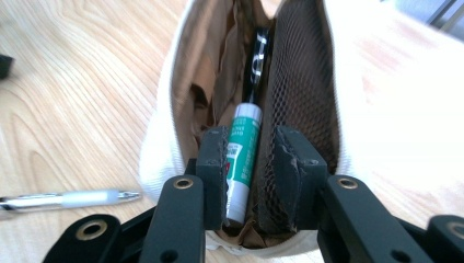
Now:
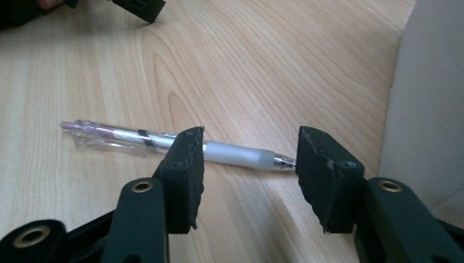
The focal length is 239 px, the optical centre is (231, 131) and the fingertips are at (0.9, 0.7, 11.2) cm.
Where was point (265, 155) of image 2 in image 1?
[111, 193]
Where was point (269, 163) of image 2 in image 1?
[115, 199]
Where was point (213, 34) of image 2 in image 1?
[72, 82]
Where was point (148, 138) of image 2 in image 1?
[5, 203]
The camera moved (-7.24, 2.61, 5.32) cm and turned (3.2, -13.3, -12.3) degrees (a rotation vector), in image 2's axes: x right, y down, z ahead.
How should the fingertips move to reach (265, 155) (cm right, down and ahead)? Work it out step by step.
Same point in image 1: (111, 193)
Lens distortion: small
Corrected for the turn = (111, 193) rotated by (-3.2, 13.3, 12.3) degrees = (162, 182)
Disparity in x = 162 - 265 = -103 px
Pixels from centre = 162 - 231 = -69 px
Depth = (focal length · move right - pixels from centre · move ahead) / disparity = (239 · (-7.24) - (-69) · 5.32) / (-103) = (-1730.36 - (-367.08)) / (-103) = -1363.28 / (-103) = 13.2 cm
Right of the camera = (x - centre x) · depth / focal length = (265 - 231) · 13.2 / 239 = 1.9 cm
Down from the camera = (y - centre y) · depth / focal length = (155 - 131) · 13.2 / 239 = 1.3 cm
From the fingertips = (right, down, depth) - fingertips = (1.9, 1.3, 13.2) - (0.9, 0.7, 11.2) = (1.0, 0.6, 2.0) cm
Would closing now pinch that exact spot? no
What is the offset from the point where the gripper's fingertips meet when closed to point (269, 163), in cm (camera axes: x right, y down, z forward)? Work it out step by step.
Same point in image 1: (115, 199)
Lens distortion: small
Corrected for the turn = (115, 199) rotated by (-3.2, 13.3, 12.3) degrees = (164, 188)
Disparity in x = 164 - 269 = -105 px
Pixels from centre = 164 - 231 = -67 px
Depth = (focal length · move right - pixels from centre · move ahead) / disparity = (239 · (-7.24) - (-67) · 5.32) / (-105) = (-1730.36 - (-356.44)) / (-105) = -1373.92 / (-105) = 13.1 cm
Right of the camera = (x - centre x) · depth / focal length = (269 - 231) · 13.1 / 239 = 2.1 cm
Down from the camera = (y - centre y) · depth / focal length = (163 - 131) · 13.1 / 239 = 1.8 cm
From the fingertips = (right, down, depth) - fingertips = (2.1, 1.8, 13.1) - (0.9, 0.7, 11.2) = (1.2, 1.1, 1.9) cm
Would closing now pinch that exact spot? maybe
